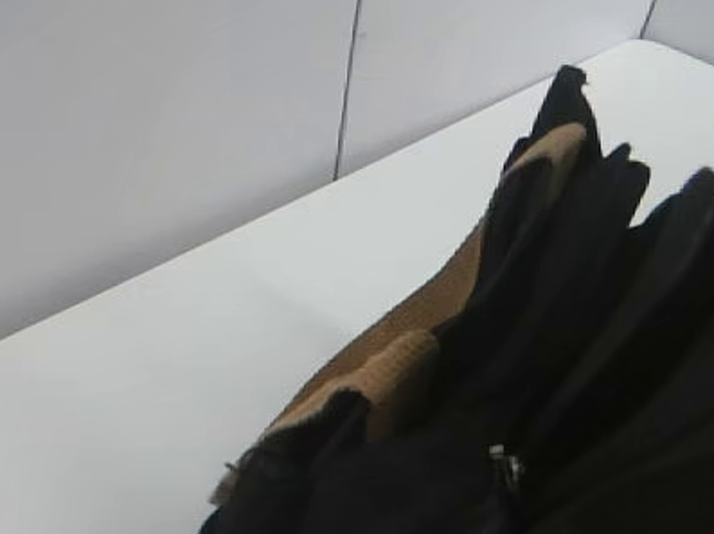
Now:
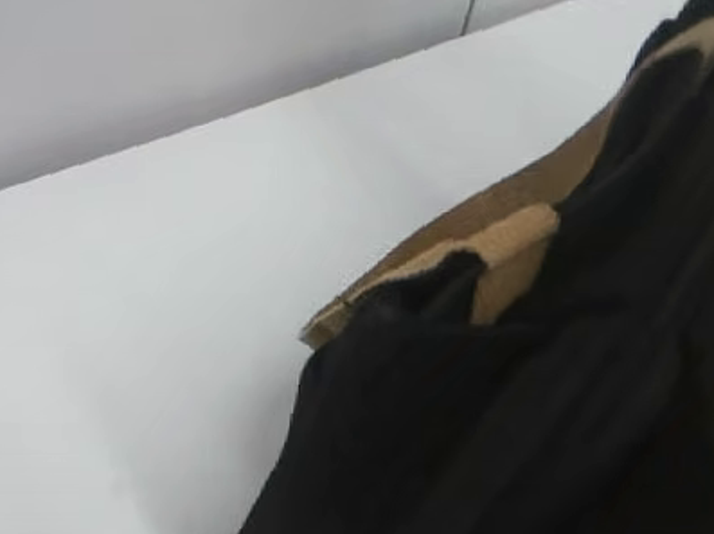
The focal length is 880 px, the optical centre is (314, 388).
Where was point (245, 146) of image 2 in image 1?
[130, 316]
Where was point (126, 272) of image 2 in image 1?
[17, 465]
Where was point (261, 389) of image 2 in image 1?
out of view
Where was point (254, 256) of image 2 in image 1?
[153, 426]
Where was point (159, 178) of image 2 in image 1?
[43, 362]
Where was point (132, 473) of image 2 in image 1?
out of view
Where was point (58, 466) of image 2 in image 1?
out of view
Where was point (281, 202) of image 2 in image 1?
[174, 367]
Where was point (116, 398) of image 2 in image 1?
out of view
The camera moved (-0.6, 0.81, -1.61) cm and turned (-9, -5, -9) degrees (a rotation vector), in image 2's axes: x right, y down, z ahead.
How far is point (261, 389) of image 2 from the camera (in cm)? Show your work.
Match in image 1: out of view, so can't triangulate
Depth by eye: about 35.3 cm
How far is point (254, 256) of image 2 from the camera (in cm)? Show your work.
Match in image 1: (153, 426)
Lens distortion: small
Without the rotation = (153, 426) rotated by (9, 5, 9) degrees = (237, 269)
Disparity in x = 237 - 254 = -17 px
Pixels from centre = 237 - 314 = -77 px
Depth = (focal length * move right - pixels from centre * move ahead) / disparity = (880 * (-0.6) - (-77) * (-1.61)) / (-17) = (-528 - 123.97) / (-17) = -651.97 / (-17) = 38.4 cm
